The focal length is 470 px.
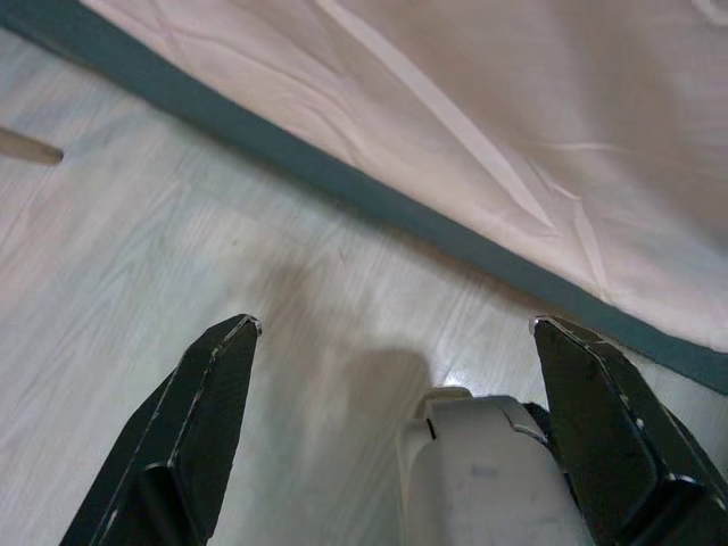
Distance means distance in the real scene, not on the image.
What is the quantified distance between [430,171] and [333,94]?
7.2cm

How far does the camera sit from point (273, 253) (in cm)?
49.8

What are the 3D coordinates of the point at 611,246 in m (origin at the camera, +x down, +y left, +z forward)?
(-0.014, -0.131, 0.248)

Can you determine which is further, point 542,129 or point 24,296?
point 24,296

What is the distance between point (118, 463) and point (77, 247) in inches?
20.18

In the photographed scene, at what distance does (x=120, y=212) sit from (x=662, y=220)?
499mm

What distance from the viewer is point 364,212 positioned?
0.506 metres

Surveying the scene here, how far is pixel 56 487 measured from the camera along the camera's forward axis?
45.6 cm

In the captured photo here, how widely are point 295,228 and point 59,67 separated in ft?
1.097

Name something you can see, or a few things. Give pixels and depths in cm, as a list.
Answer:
- floor (171, 262): 49.2 cm

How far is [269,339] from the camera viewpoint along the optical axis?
48.5cm

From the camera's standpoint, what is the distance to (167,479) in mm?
67

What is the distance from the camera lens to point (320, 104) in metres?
0.284

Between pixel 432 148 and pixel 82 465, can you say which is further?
pixel 82 465

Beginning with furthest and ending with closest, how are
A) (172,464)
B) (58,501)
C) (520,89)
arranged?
(58,501) > (520,89) > (172,464)

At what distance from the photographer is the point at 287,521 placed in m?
0.448

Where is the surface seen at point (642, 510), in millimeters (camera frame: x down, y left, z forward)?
(36, -41, 69)

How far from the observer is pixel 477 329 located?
487 millimetres
